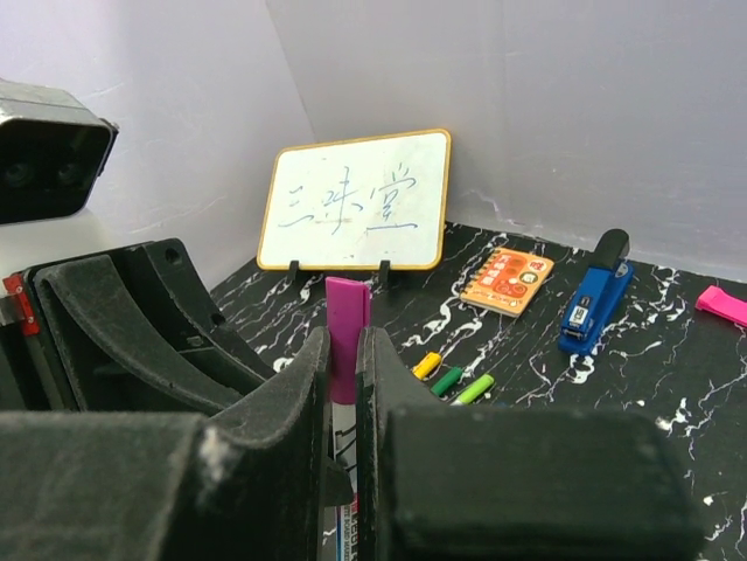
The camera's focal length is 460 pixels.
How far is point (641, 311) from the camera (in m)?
0.488
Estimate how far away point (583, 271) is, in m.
0.558
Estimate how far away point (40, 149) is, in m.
0.147
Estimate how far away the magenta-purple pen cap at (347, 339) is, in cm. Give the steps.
Real size ~ 4.1 cm
Edge pixels: (347, 279), (347, 403)
Size in the image = 403 - 279 = 124 px
Distance from the camera = focal length * real size / size in the image = 460 * 4.1 / 124 = 15.2 cm
